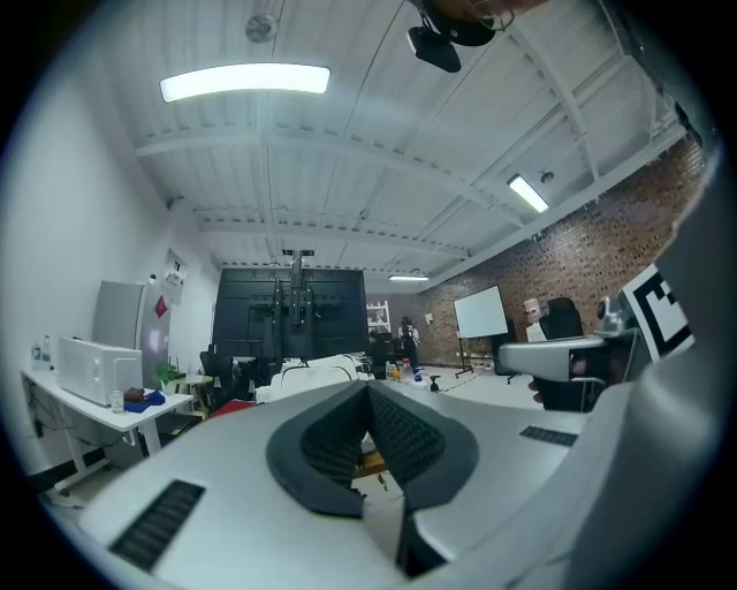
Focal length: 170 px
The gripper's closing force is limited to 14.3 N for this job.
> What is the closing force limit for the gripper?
14.3 N
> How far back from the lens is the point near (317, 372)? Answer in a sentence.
The depth is 0.58m.
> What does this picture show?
A fisheye view past a grey and black gripper into a workroom with a white ceiling, a brick wall, the back of a large black screen, a whiteboard, and a table holding a microwave.
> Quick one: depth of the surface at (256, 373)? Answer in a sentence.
The camera is 1.82m from the surface at (256, 373).
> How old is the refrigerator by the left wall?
Can't tell from the photo.
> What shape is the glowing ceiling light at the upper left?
It is a long, narrow rectangle that looks slightly curved.
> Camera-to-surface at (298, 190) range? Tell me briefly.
Roughly 2.06m.
